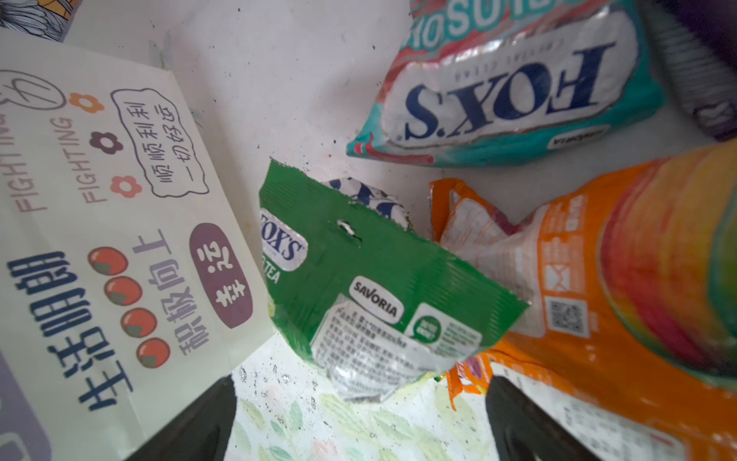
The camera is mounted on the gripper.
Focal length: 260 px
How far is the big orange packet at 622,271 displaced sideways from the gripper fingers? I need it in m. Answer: It comes to 0.077 meters right.
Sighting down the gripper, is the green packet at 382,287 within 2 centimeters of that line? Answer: Nope.
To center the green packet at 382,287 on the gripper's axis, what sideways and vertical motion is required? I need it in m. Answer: Move the gripper 0.009 meters right and 0.031 meters up.
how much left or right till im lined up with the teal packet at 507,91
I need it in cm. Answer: About 5.7 centimeters right.
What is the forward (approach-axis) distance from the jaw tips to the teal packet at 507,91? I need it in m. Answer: 0.049 meters.
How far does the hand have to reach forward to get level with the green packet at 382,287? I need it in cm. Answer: I'd say 1.8 centimeters.
